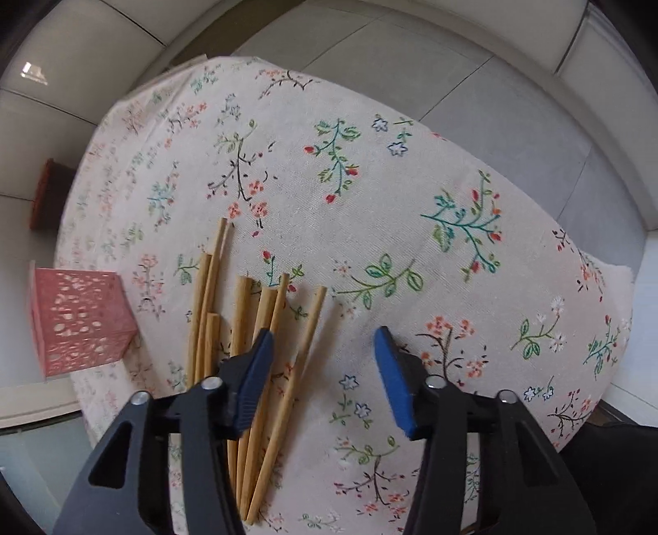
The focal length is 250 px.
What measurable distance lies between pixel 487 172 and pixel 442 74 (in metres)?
0.447

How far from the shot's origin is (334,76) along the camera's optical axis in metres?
0.415

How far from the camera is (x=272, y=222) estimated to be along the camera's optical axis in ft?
0.463

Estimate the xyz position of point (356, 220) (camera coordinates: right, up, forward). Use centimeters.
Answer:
(1.6, 2.6, 12.7)

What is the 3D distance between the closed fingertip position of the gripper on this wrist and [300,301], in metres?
0.026

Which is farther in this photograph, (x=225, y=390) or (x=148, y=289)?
(x=148, y=289)

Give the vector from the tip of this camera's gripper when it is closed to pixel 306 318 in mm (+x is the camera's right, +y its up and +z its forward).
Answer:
(-11, 12, 4)

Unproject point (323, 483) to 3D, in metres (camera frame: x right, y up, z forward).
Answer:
(-0.001, -0.142, 0.127)

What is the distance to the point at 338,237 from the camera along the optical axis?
0.130m

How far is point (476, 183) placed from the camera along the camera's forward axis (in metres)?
0.109

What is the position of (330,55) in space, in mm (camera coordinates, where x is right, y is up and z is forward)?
(12, 491, 420)

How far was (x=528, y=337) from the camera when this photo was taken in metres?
0.098

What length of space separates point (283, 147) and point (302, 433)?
176 mm

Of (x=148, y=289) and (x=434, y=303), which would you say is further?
(x=148, y=289)

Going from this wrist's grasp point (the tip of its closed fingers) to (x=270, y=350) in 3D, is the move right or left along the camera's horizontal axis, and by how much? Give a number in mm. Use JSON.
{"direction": "left", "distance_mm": 26}

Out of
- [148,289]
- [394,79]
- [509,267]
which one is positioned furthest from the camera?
[394,79]

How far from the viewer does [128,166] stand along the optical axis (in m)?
0.199

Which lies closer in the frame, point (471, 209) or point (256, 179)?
point (471, 209)

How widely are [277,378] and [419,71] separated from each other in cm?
56.4

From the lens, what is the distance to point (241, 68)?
15.9 centimetres

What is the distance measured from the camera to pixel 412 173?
119 mm

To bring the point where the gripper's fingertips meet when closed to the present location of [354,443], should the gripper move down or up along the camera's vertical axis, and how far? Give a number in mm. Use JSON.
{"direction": "down", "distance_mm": 64}

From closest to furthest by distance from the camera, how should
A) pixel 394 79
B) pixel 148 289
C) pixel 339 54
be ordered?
pixel 148 289 → pixel 394 79 → pixel 339 54

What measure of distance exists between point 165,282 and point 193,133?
0.124 m

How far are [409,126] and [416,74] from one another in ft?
1.386

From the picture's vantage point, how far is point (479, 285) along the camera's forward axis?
4.26 inches

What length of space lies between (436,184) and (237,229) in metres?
0.118
